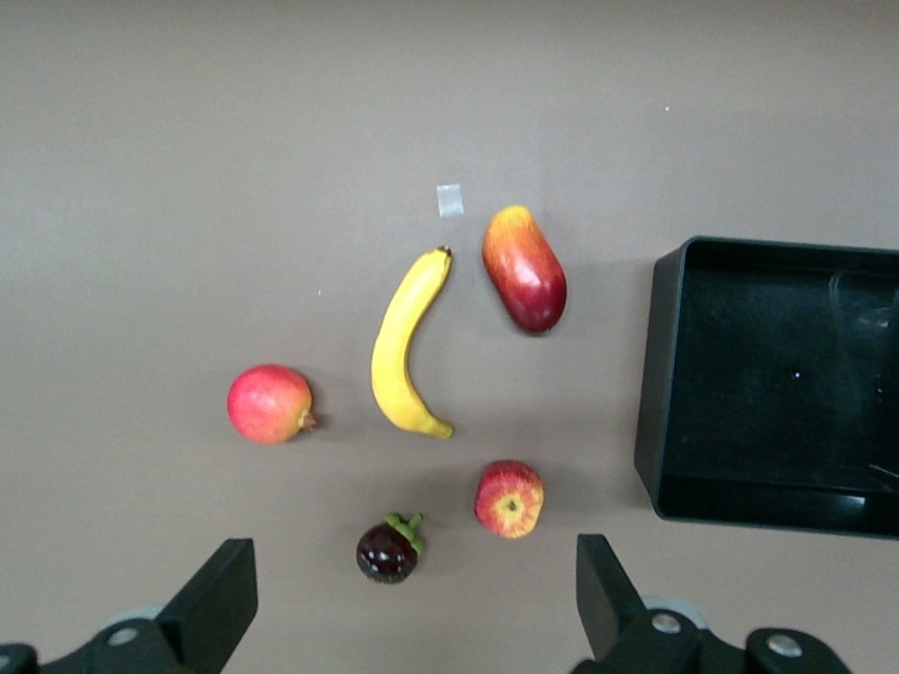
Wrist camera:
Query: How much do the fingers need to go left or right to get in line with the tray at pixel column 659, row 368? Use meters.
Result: Roughly 0.193 meters to the right.
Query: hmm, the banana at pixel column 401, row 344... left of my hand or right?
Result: For the banana at pixel column 401, row 344, it's left.
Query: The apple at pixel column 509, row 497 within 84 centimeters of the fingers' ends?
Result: Yes
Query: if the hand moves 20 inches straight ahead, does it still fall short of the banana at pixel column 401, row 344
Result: No
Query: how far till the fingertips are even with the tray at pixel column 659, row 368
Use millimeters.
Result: I'd say 323 millimeters.
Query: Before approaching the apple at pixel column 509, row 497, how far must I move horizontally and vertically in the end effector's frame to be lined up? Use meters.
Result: It's 0.061 meters to the right and 0.110 meters down.
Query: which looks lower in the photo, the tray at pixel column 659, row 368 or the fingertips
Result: In the photo, the fingertips appear lower than the tray at pixel column 659, row 368.
